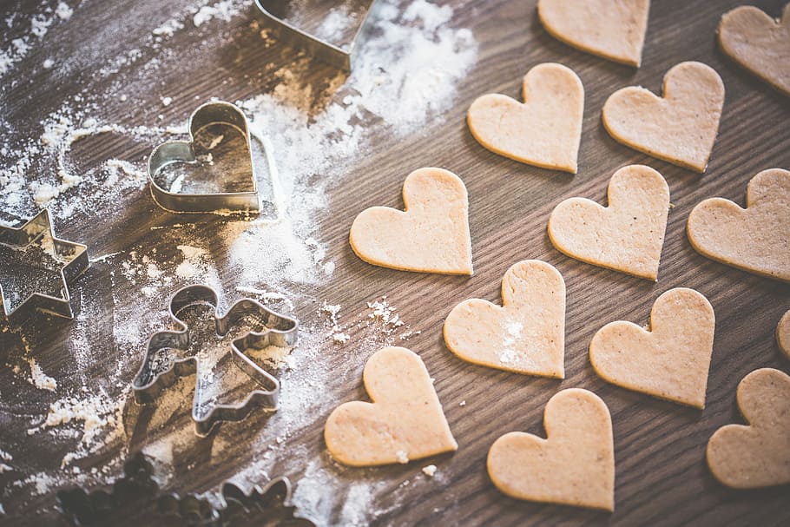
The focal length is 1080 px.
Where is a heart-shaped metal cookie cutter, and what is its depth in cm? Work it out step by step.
Pixel: (190, 157)
Edge pixels: (189, 212), (222, 102)
Size in pixels = √((222 − 189)² + (212 − 102)²) = 115 px
Actual size ≈ 5.6 cm
Distance from the camera = focal length × actual size / size in pixels = 1080 × 5.6 / 115 = 52.6 cm
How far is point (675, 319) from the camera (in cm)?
49.3
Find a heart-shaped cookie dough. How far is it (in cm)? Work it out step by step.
Pixel: (390, 415)
Edge pixels: (341, 462), (430, 377)
Size in pixels = √((430 − 341)² + (462 − 377)²) = 123 px
Actual size ≈ 5.4 cm
Distance from the camera = focal length × actual size / size in pixels = 1080 × 5.4 / 123 = 47.4 cm
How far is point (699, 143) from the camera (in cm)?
53.8
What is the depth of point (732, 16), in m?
0.575
